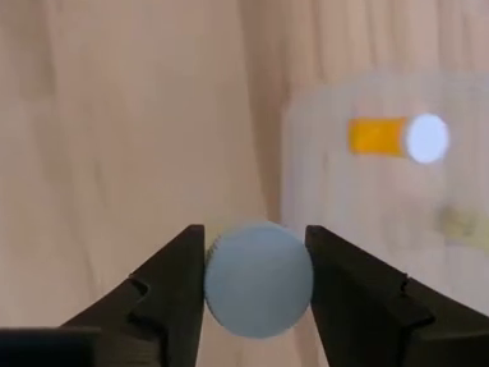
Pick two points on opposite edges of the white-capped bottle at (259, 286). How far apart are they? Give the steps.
Actual size ≈ 2.6 cm
Opposite edges: (259, 223), (259, 338)
Size in pixels = 338 − 223 = 115 px
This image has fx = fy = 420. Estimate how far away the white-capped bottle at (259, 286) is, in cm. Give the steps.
Distance = focal length × actual size / size in pixels = 420 × 2.6 / 115 = 9.5 cm
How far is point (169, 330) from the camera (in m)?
0.06
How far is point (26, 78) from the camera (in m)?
0.22
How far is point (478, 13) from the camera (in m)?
0.29
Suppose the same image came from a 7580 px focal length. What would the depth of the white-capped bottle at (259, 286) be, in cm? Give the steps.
Distance = focal length × actual size / size in pixels = 7580 × 2.6 / 115 = 171.4 cm
